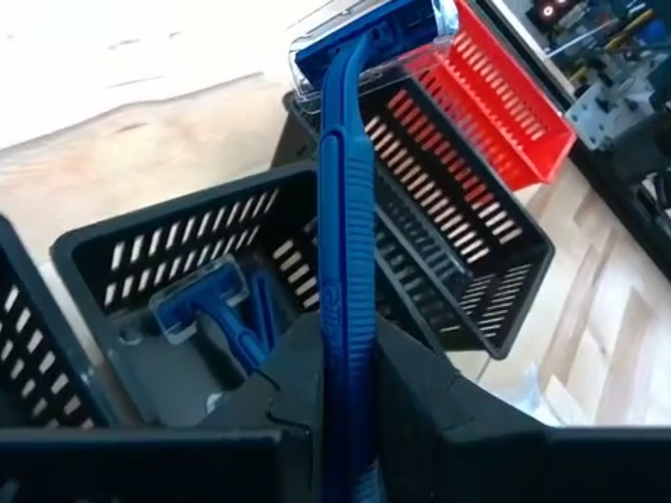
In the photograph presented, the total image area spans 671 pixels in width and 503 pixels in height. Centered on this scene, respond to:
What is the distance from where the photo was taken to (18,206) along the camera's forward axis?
165 mm

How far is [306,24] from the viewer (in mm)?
335

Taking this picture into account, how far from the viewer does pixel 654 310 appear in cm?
45.6

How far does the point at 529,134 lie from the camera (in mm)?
397

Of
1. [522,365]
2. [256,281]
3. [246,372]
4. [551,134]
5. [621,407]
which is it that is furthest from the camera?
[551,134]

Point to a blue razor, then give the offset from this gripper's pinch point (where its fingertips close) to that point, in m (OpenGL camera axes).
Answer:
(348,210), offset (0.001, 0.028, 0.021)

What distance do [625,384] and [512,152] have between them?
0.681ft

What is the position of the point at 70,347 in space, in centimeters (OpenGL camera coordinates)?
(-6.6, -2.4, -10.8)

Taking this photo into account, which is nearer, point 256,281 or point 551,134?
point 256,281

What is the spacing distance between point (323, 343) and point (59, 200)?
0.476 ft

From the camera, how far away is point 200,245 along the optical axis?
174mm

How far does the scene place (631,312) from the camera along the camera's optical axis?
42.6cm

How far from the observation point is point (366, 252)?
9.1 cm

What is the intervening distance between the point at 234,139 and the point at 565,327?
0.279m

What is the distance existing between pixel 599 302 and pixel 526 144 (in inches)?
5.83

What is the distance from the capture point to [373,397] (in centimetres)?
8.9

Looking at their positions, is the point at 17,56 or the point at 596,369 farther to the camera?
the point at 596,369

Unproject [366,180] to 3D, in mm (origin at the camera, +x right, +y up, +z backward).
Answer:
(6, 14, -92)

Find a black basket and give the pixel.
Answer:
(206, 259)
